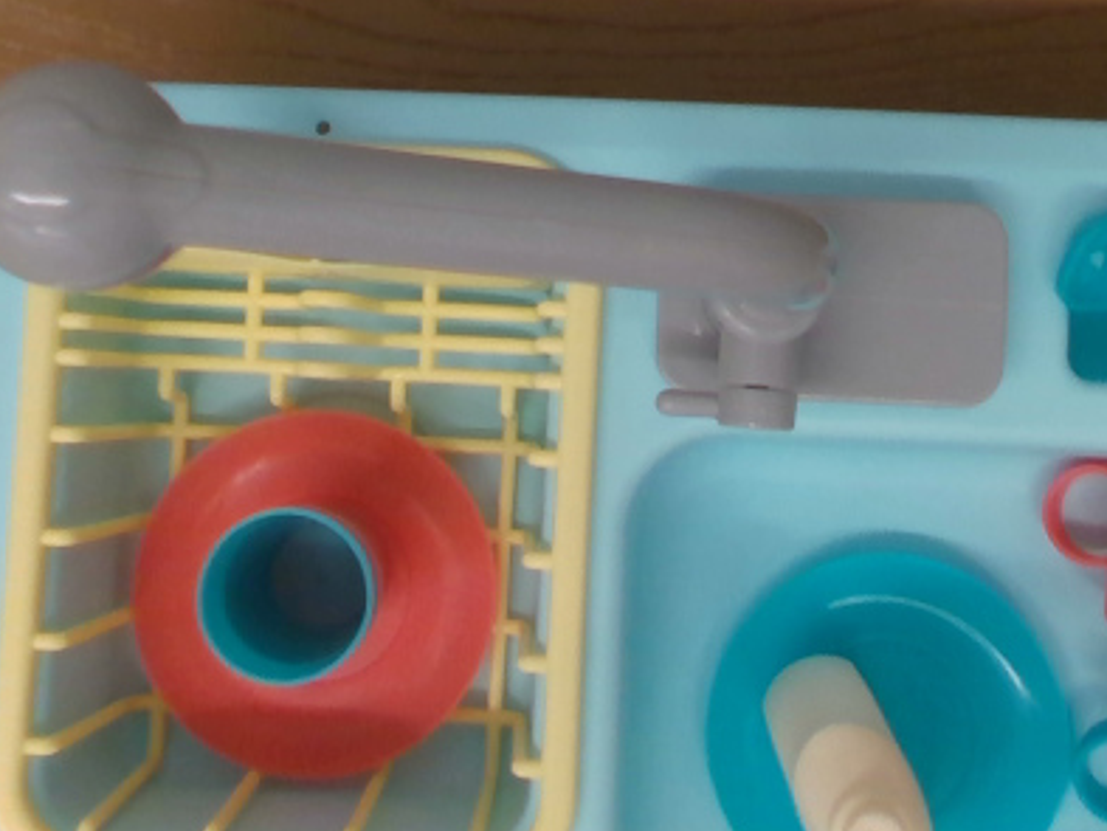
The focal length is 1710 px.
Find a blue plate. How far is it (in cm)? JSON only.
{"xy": [973, 657], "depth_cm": 47.3}
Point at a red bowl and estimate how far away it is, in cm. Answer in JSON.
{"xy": [423, 587], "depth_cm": 46.9}
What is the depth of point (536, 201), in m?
0.259
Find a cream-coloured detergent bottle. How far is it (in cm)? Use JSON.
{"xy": [852, 790], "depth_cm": 38.3}
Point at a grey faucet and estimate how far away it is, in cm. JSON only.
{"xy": [367, 198], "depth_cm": 24.9}
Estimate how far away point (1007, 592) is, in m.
0.483
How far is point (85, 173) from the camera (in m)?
0.235
